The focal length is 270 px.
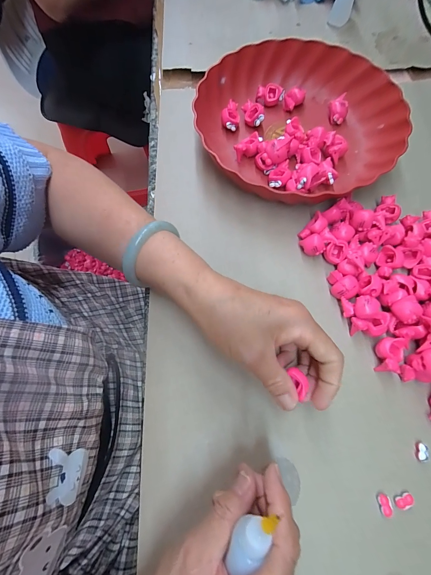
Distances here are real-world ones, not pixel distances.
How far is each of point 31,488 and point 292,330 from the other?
0.18 m

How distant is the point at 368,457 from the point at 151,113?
483 millimetres

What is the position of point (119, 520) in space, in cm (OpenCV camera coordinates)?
(-9.9, 24.0, 27.6)

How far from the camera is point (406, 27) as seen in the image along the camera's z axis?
1.469 ft

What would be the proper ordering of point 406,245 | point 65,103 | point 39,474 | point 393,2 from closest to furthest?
point 39,474, point 406,245, point 393,2, point 65,103

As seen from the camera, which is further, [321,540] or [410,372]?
[410,372]

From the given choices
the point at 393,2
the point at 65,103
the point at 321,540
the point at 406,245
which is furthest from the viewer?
the point at 65,103

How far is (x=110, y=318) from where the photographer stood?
0.34m

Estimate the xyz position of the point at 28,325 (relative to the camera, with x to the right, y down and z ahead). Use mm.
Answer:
(-120, 24, 172)

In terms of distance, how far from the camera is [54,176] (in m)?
0.25

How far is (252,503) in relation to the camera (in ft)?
0.58

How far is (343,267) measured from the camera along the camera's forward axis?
0.922ft

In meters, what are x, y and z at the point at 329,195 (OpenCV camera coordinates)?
(0.117, -0.095, 0.277)

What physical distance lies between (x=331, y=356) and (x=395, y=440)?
4.82 inches

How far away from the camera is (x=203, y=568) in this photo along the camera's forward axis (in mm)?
162

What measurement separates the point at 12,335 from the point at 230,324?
0.14 meters

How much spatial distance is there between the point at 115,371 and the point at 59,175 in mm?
205

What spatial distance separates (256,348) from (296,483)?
0.436ft

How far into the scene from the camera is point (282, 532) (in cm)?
16.2

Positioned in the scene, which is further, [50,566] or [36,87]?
[36,87]

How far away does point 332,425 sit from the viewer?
251mm

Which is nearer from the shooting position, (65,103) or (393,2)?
(393,2)

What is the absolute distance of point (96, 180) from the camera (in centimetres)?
25.4
